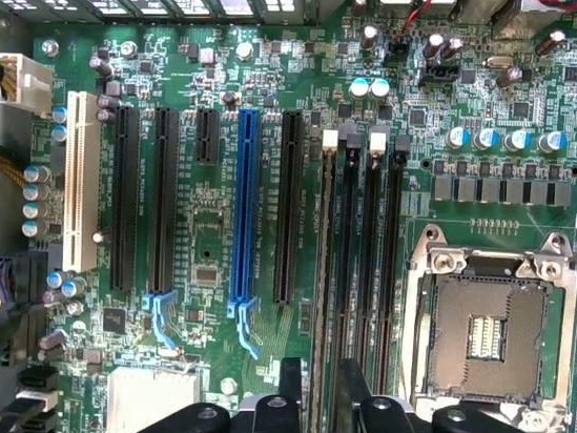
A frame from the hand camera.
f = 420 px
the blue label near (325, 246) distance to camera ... not in the image
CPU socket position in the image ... (488, 325)
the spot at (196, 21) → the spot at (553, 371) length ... 0.237 m
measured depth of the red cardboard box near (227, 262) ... not in view
